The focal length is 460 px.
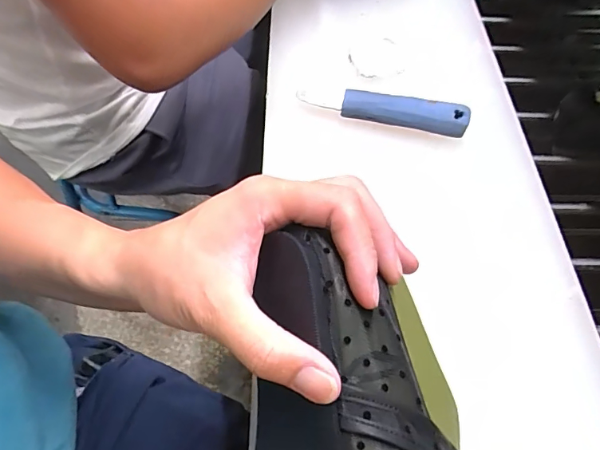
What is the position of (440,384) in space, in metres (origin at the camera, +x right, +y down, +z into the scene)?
(0.085, 0.097, 0.277)

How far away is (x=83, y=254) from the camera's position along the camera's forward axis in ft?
0.833

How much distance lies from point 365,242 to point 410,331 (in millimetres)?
84

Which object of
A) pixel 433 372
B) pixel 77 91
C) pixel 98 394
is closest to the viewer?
pixel 433 372

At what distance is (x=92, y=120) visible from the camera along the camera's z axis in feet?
1.840

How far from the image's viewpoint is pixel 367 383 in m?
0.214

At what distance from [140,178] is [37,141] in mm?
131

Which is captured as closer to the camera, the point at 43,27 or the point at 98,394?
the point at 98,394

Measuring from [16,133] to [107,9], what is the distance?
0.915 ft

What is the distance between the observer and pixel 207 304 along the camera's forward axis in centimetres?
21.1

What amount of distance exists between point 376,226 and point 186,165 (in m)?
0.442

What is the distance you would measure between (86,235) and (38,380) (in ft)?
0.476

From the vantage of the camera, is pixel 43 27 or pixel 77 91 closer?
pixel 43 27

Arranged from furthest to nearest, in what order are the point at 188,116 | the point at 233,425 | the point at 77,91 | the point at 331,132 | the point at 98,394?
the point at 188,116, the point at 77,91, the point at 331,132, the point at 233,425, the point at 98,394

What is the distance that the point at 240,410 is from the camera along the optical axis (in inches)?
17.12

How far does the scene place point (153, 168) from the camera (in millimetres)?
633

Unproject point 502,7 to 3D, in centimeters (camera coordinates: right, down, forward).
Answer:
(28.8, -30.9, 64.9)

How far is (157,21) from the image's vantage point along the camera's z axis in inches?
15.35

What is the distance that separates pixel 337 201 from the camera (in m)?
0.225

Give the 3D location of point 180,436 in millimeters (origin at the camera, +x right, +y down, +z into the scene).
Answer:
(-94, 165, 358)

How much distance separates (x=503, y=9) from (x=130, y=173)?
57.4 cm

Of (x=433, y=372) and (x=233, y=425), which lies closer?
(x=433, y=372)

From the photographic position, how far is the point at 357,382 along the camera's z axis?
0.698 ft
